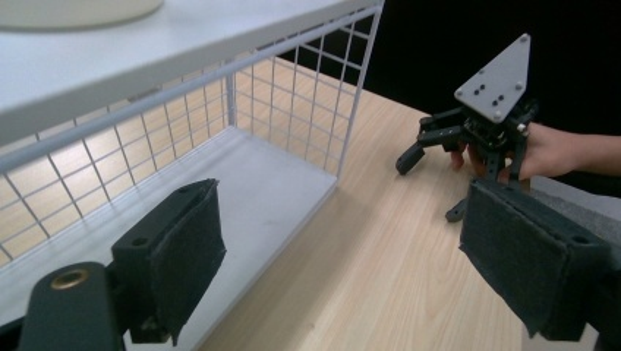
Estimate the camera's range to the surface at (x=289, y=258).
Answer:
Around 28.4 cm.
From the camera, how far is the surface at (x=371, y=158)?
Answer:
Around 40.6 cm.
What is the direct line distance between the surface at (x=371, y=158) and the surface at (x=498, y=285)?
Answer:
Around 33.0 cm.
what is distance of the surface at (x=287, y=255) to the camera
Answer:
Around 28.6 cm.
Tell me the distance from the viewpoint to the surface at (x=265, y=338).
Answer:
Around 23.2 cm.
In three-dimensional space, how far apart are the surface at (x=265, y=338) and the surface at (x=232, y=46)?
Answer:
Around 20.3 cm.
